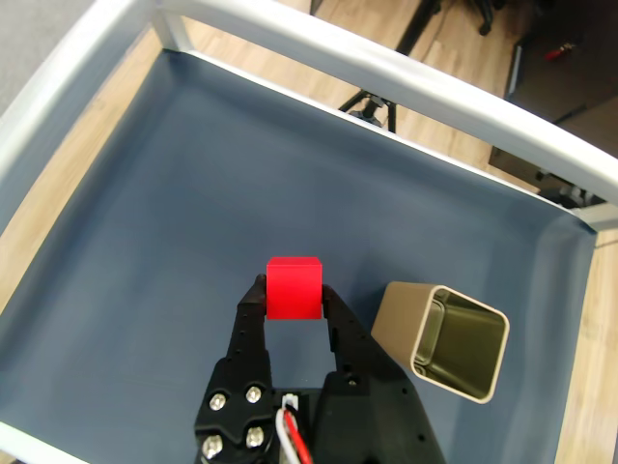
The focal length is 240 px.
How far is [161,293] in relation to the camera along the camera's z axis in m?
0.271

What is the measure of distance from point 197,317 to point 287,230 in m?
0.143

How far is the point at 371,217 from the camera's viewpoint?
305 millimetres

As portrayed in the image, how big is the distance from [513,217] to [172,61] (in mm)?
504

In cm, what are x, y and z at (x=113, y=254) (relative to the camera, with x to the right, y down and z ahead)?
(-21.6, 2.6, 27.1)

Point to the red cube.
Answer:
(294, 285)

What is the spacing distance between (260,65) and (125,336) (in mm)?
1227

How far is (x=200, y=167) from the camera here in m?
0.297

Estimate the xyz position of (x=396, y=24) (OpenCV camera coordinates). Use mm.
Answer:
(499, -1096, 1243)

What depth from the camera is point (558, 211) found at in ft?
1.103

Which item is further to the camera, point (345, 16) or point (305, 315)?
point (345, 16)

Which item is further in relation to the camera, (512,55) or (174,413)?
(512,55)

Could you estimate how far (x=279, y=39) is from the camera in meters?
0.259

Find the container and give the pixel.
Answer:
[443,338]

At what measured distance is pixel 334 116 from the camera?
1.045 ft

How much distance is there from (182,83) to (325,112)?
0.627ft

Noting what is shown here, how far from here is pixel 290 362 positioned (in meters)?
0.271

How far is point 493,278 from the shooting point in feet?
1.008

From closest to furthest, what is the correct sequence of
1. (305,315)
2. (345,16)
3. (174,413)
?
(305,315) → (174,413) → (345,16)
